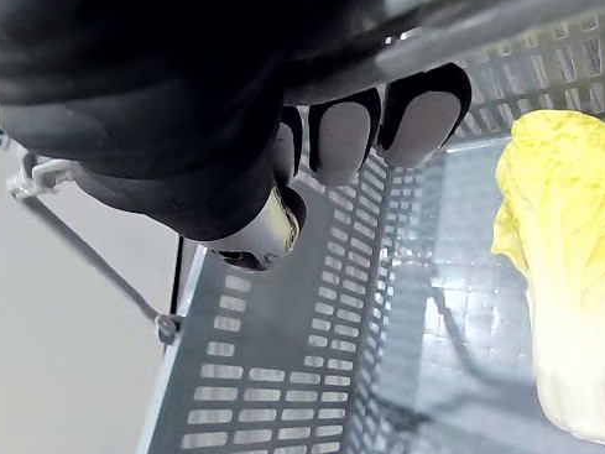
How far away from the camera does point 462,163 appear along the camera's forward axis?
1.113 ft

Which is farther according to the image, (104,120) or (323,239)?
(323,239)

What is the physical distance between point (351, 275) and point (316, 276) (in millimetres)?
46

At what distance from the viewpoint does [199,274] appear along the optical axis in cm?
23.5

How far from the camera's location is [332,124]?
0.099 metres

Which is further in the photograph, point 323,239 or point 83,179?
point 323,239

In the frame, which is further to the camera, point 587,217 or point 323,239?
point 323,239

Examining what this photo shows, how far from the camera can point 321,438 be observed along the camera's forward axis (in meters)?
0.316

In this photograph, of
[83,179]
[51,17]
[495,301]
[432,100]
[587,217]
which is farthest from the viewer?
[495,301]

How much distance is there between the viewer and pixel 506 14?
59 mm

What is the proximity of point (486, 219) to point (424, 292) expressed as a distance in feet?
0.254

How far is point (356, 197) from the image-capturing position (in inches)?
13.46

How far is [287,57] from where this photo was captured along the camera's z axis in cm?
6.9

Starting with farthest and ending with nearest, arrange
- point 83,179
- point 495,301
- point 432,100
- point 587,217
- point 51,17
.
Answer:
point 495,301
point 587,217
point 432,100
point 83,179
point 51,17

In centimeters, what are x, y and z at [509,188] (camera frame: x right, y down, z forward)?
(13.2, -2.5, 25.2)

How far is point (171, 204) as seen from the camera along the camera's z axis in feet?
0.245

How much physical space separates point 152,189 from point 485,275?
289mm

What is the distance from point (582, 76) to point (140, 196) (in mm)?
293

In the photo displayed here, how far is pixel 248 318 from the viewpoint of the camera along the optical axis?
262 millimetres

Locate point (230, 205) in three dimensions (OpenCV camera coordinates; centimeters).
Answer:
(-1.6, -0.5, 8.0)

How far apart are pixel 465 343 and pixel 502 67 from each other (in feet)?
0.657

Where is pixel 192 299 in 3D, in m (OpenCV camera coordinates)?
(-0.069, 0.046, 0.230)

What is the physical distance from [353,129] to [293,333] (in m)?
0.223
